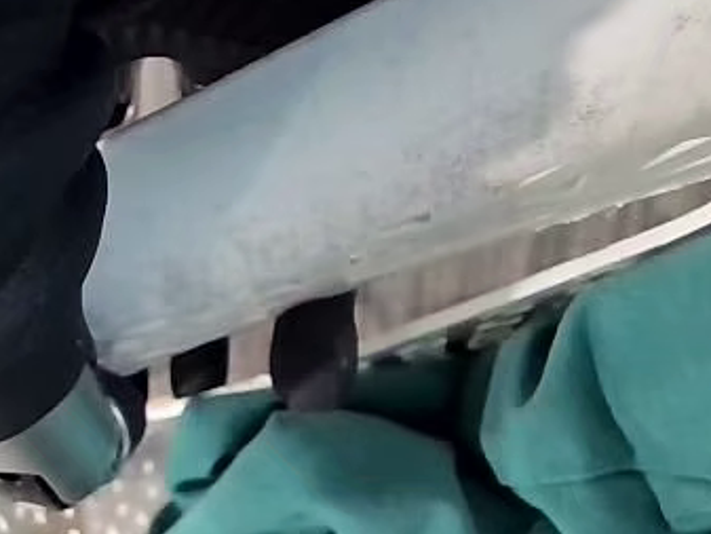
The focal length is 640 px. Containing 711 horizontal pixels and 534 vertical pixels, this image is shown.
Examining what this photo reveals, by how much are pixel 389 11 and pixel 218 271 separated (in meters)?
0.038

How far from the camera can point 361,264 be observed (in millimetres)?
94

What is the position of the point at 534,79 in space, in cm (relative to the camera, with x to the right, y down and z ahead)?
(2.0, -2.1, 8.2)

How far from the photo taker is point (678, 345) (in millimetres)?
127

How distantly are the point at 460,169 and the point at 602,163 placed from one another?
0.017 m

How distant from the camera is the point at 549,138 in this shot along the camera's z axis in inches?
3.35

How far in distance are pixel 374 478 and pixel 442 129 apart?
81 mm

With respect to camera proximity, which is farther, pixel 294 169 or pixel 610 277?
pixel 610 277

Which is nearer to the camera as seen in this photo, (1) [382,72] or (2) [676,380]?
(1) [382,72]

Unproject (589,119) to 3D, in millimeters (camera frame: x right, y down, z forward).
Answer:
(26, -17, 85)

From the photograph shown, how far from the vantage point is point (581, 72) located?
0.269 ft

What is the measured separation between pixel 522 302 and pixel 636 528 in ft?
0.159

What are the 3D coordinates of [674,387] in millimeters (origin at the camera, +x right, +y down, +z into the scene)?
(56, 22, 128)

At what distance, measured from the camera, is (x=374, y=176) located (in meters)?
0.085

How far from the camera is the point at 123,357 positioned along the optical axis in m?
0.096

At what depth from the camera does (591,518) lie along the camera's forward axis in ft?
0.436

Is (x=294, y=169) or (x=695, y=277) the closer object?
(x=294, y=169)

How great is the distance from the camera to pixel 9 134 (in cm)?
4.9

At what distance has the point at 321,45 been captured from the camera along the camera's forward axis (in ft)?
0.271

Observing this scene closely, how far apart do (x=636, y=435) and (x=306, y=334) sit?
0.216 ft
